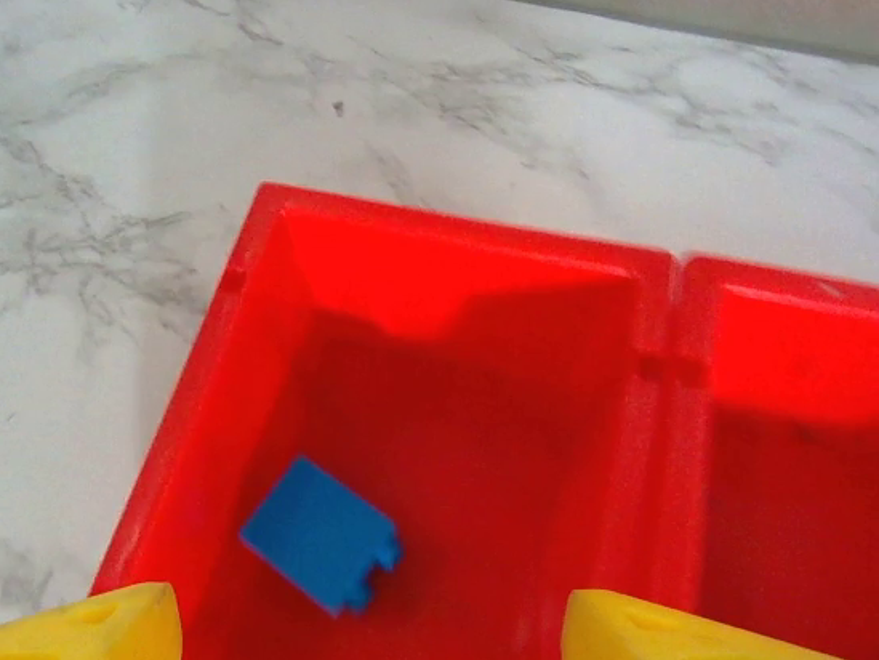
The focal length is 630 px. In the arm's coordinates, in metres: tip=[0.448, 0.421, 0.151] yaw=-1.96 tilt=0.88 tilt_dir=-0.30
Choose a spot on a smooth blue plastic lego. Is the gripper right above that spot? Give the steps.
Smooth blue plastic lego: pixel (321, 535)
Where the gripper would land: (414, 649)
Offset right in the picture ≈ -0.026 m
Offset up in the picture ≈ 0.031 m
Picture right, in the arm's axes = (cos(yaw), sin(yaw)) = (cos(-1.96), sin(-1.96)) = (-0.379, -0.925)
Picture up, in the arm's axes = (-sin(yaw), cos(yaw)) = (0.925, -0.379)
Move = offset right · picture right + offset up · picture up = -0.026 · (-0.379, -0.925) + 0.031 · (0.925, -0.379) = (0.039, 0.012) m
Goal = tip + move = (0.448, 0.421) + (0.039, 0.012) = (0.487, 0.433) m
Length of the move = √(0.039² + 0.012²) = 0.041 m
Lined up (within 0.02 m)? 0.041 ≥ 0.02, so no
